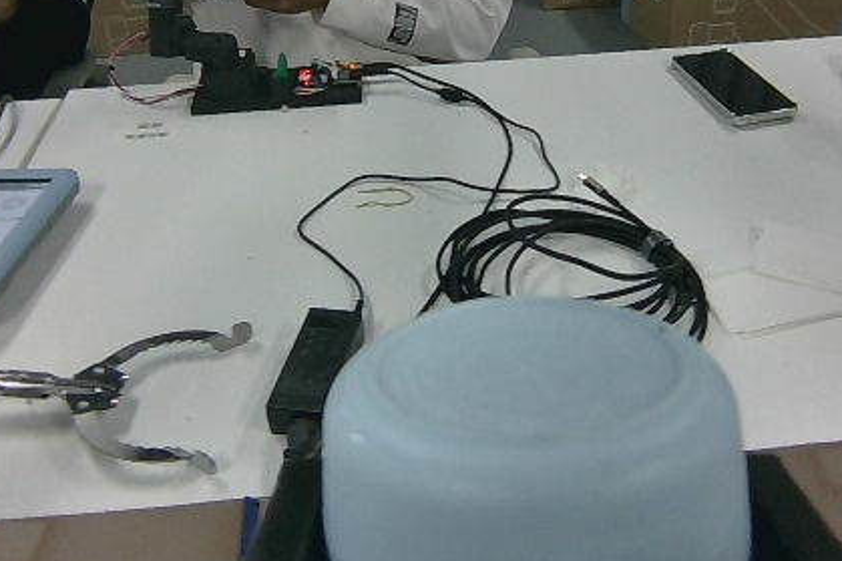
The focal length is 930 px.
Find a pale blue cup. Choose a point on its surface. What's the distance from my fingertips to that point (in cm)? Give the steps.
Where the fingertips would meet: at (528, 501), depth ~ 16.0 cm
Pale blue cup: at (533, 465), depth ~ 10.5 cm
Ahead = object depth - fingertip depth = 10.5 - 16.0 = -5.5 cm
Right of the fingertips ~ -0.4 cm
Down from the fingertips ~ -2.4 cm
Distance = sqrt(ahead**2 + right**2 + down**2) = sqrt((-5.5)**2 + (-0.4)**2 + (-2.4)**2) = 6.0 cm
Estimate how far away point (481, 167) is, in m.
0.960
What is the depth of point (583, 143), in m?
0.992
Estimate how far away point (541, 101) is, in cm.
107.3
